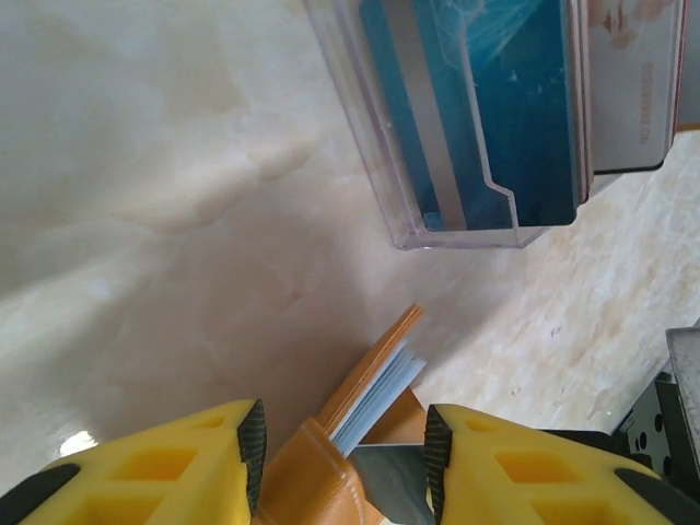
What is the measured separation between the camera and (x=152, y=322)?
125mm

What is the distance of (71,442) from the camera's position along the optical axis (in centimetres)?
12.0

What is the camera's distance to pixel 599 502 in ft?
0.19

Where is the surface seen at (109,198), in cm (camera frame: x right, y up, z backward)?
(-6.0, 1.7, -11.0)

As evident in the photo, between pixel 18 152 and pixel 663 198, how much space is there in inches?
17.18

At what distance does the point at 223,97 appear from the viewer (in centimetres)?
12.0

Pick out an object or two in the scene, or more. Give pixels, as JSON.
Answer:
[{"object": "clear plastic tray", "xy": [438, 224]}]

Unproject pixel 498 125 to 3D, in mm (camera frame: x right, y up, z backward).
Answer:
(47, 42, -129)

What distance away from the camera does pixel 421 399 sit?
22.1 centimetres

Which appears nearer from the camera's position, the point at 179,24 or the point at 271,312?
the point at 179,24

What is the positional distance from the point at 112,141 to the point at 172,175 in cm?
1.7

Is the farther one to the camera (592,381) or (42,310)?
(592,381)

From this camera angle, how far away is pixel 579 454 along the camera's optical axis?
0.07 m

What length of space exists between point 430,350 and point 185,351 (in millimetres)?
123

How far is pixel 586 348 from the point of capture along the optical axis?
1.135ft

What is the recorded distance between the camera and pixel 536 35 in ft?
0.36

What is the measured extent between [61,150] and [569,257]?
0.923 ft

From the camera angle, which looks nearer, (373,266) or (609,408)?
(373,266)
